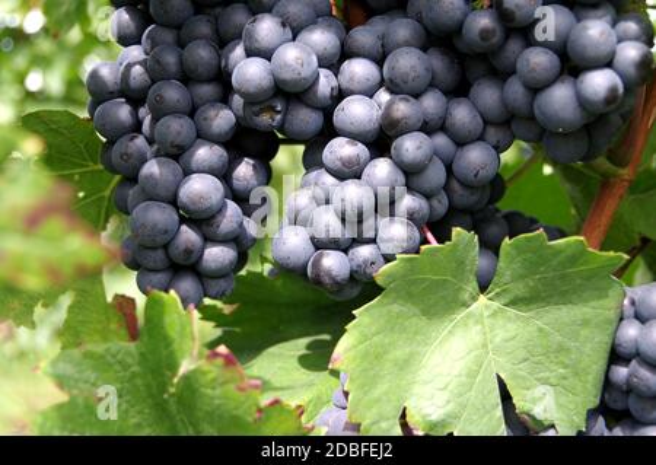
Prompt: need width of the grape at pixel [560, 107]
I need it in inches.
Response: 0.6

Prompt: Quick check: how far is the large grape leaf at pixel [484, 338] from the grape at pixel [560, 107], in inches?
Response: 3.1

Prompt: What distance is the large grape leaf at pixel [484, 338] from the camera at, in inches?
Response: 18.2

